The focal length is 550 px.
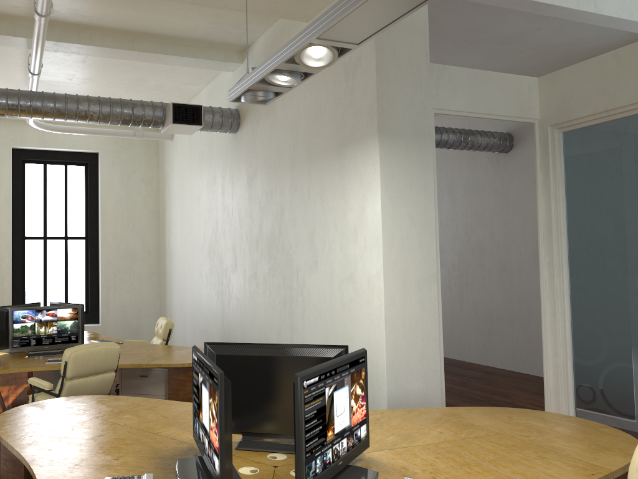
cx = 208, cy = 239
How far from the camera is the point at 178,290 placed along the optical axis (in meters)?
9.69

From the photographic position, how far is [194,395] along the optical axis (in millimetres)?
2962

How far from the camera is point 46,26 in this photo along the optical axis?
5.27 m

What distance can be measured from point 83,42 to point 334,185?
3403 millimetres

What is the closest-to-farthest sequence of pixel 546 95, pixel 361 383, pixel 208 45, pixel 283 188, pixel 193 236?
pixel 361 383 < pixel 546 95 < pixel 283 188 < pixel 208 45 < pixel 193 236

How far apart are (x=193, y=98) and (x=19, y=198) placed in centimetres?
384

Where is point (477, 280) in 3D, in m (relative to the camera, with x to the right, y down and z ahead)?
(4.56, 0.70, 9.38)

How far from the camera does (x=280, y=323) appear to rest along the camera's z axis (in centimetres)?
605

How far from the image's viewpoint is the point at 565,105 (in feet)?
15.9

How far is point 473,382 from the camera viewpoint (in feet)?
26.0

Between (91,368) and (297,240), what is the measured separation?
2.40 meters

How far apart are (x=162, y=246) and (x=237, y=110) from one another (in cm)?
415

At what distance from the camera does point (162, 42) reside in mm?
6682

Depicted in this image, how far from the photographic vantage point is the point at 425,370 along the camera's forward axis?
4497mm

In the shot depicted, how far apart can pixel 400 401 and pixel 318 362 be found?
183 centimetres

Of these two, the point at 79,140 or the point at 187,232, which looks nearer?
the point at 187,232

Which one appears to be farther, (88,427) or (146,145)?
(146,145)

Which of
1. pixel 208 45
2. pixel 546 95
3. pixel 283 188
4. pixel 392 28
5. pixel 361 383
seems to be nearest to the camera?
pixel 361 383

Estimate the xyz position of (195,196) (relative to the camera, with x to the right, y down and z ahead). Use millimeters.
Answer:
(-213, -692, 8829)

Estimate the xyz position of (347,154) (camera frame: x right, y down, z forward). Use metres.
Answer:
(1.22, -0.75, 4.86)

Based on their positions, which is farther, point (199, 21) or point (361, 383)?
point (199, 21)

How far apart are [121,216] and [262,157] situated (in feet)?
15.8

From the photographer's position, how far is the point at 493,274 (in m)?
9.08
